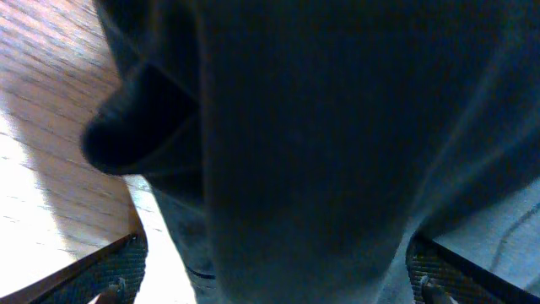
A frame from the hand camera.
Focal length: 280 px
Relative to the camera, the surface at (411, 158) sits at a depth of 8.3 centimeters.
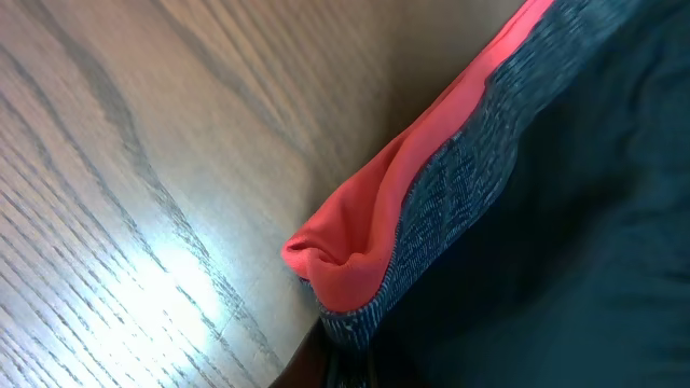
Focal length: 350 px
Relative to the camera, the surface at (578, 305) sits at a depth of 19.1 centimeters.
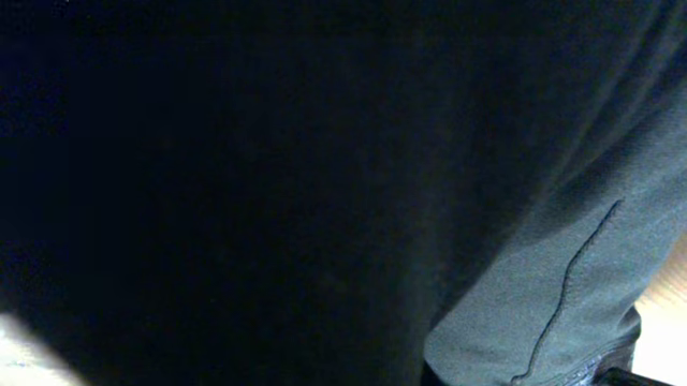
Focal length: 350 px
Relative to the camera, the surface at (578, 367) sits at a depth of 15.8 centimeters.
